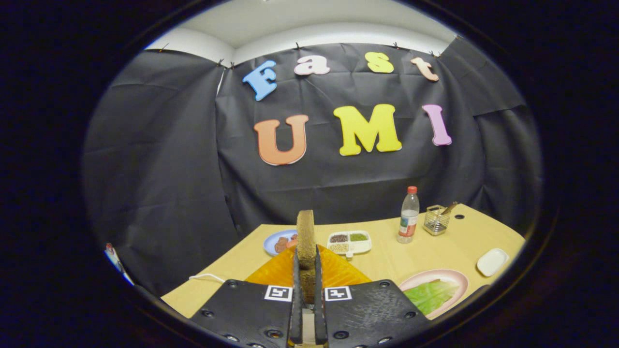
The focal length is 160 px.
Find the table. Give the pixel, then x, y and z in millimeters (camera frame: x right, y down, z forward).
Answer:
[387, 256], at (240, 300, 405)

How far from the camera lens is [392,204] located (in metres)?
0.813

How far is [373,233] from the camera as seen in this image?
587 mm

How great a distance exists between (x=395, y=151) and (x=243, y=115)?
3.096ft

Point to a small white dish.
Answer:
[492, 261]

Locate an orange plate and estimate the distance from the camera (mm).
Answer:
[276, 273], 84 mm

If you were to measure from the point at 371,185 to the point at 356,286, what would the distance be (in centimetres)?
81.2

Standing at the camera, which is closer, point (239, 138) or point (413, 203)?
point (413, 203)

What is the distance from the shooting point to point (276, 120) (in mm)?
845

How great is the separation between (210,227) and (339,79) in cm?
125.4

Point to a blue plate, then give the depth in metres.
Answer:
[273,239], 0.602 metres

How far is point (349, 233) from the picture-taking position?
59.7 centimetres

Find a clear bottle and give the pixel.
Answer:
(409, 215)

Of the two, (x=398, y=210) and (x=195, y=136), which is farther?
(x=398, y=210)

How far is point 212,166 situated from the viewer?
0.755 meters

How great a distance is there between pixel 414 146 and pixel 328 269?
36.30 inches

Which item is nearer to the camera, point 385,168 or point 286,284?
point 286,284

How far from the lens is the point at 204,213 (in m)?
0.670

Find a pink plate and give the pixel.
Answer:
(451, 277)

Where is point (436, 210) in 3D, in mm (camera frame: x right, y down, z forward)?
(479, 153, 450)

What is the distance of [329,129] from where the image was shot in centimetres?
82.7

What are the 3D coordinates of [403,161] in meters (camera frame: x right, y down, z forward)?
(0.507, -0.099, 0.783)

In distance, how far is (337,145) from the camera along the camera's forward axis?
0.832m
